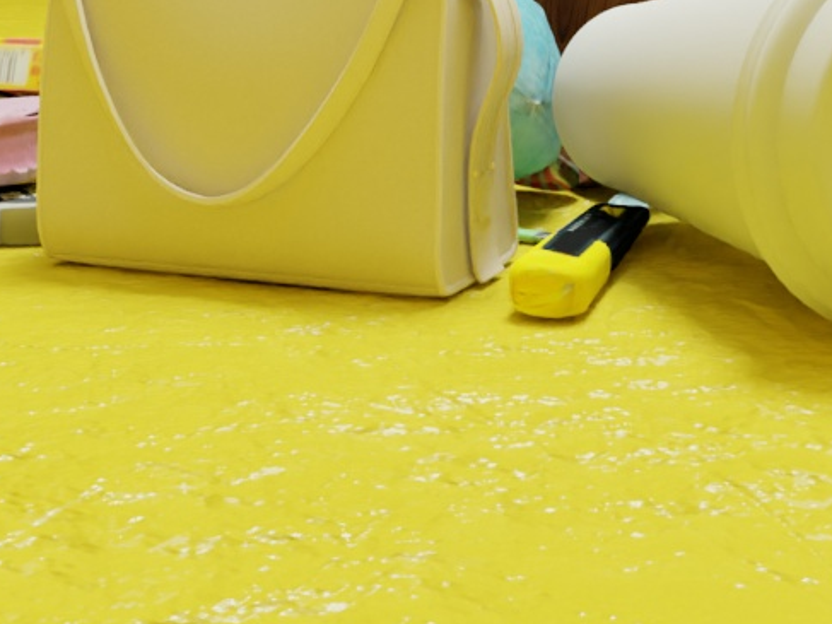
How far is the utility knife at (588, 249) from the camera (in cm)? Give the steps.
Opposite edges: (511, 303), (650, 214)
Physical size parallel to the image plane ≈ 6.5 cm
Apparent size = √((650 − 511)² + (303 − 214)²) = 165 px
Focal length ≈ 1570 px
Depth = focal length × physical size / apparent size = 1570 × 6.5 / 165 = 61.8 cm
